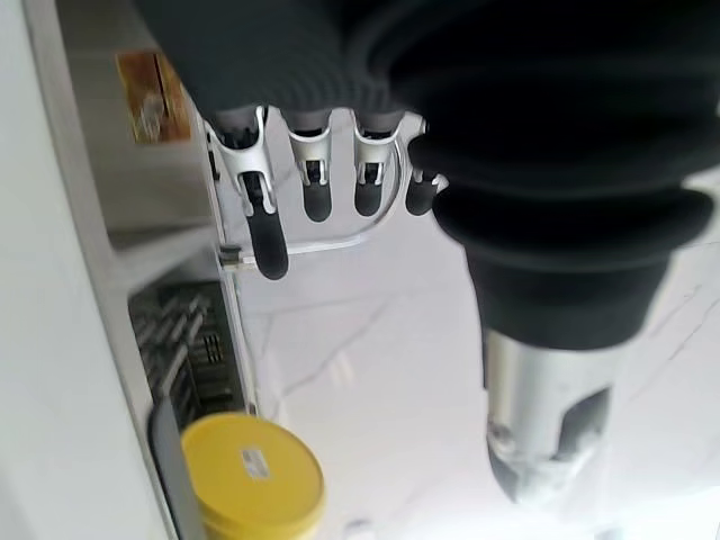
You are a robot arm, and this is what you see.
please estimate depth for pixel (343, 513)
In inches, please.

Pixel (343, 513) sits about 34.5 inches away.

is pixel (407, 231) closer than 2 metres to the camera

Yes.

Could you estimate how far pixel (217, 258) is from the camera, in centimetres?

52.1 centimetres.

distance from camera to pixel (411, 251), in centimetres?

Depth: 75.7 centimetres.

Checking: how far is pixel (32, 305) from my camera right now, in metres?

The camera is 0.123 metres from pixel (32, 305).

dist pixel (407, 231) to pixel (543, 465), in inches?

About 27.2 inches.

